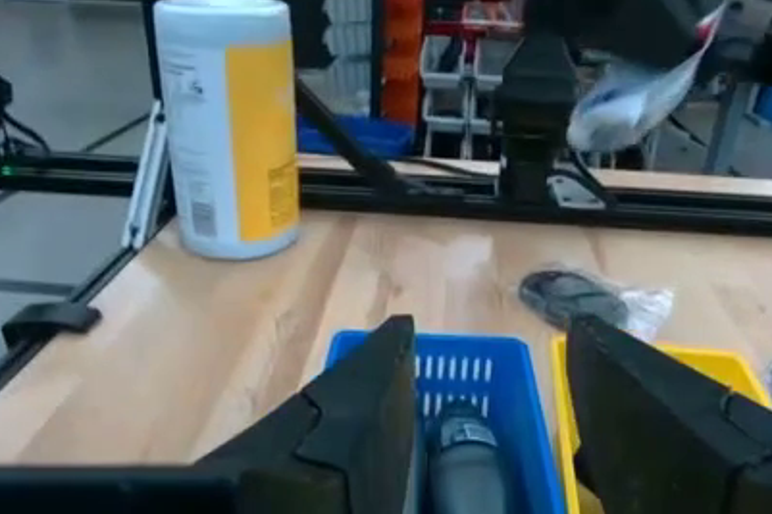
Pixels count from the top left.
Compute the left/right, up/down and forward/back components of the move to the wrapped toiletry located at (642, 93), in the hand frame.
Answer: 5.9 cm to the right, 2.7 cm up, 11.3 cm forward.
